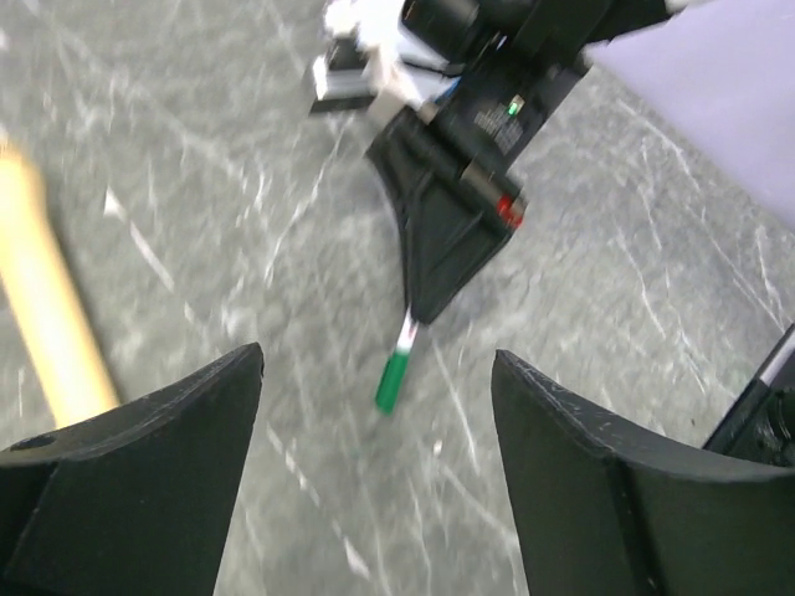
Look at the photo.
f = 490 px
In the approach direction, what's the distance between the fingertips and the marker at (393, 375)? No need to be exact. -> Still 0.08 m.
